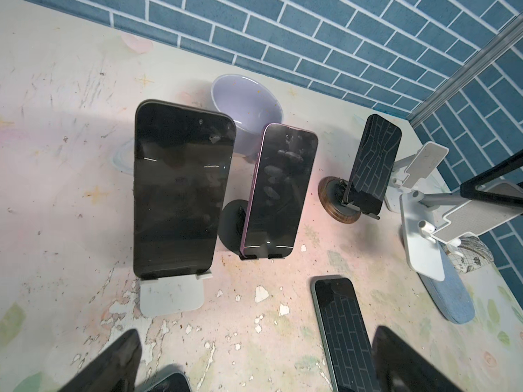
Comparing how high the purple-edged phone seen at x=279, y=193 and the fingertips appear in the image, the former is higher.
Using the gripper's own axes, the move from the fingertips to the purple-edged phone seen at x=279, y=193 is 3.1 centimetres right, 2.6 centimetres down and 18.3 centimetres forward.
